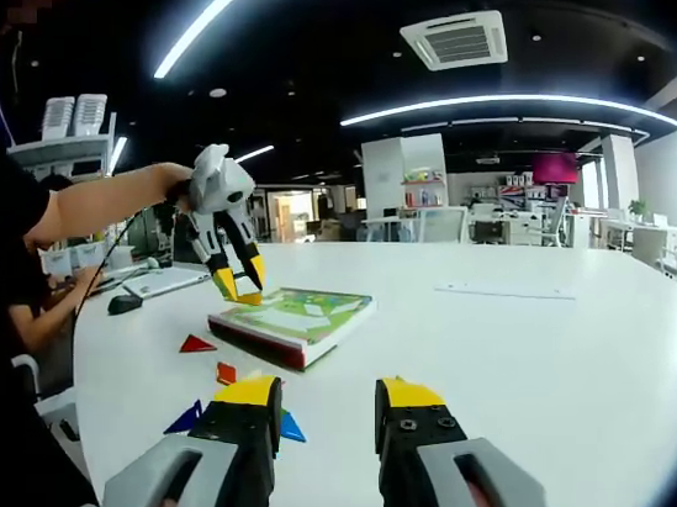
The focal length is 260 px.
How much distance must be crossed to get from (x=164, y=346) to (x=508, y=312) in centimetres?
54.6

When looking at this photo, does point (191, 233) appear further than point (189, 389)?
Yes

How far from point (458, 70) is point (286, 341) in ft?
11.652

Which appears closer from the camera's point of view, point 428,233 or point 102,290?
point 102,290

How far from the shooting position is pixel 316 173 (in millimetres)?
5183

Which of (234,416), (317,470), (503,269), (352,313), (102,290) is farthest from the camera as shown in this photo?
(102,290)

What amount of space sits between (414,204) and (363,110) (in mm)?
1768

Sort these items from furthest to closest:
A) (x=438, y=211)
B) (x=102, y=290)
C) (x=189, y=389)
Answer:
(x=438, y=211)
(x=102, y=290)
(x=189, y=389)

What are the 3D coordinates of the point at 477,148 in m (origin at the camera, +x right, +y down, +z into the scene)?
(3.105, -2.326, 4.862)

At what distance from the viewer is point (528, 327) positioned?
0.289 meters

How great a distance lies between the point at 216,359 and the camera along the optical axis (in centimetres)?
29.3

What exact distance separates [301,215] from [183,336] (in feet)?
16.340

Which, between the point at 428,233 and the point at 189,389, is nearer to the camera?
the point at 189,389

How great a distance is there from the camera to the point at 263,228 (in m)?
5.149

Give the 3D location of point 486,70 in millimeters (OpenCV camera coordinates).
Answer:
(1874, -2278, 2262)

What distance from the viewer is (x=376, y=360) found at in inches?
11.09

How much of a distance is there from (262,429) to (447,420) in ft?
0.198

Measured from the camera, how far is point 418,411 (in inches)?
3.02

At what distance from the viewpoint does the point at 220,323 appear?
36.6 cm

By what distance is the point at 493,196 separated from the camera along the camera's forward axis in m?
4.768

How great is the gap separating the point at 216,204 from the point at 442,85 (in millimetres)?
3744

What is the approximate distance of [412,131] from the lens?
4.751 m

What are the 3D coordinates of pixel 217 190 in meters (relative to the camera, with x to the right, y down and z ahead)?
(-0.155, -0.082, 0.304)
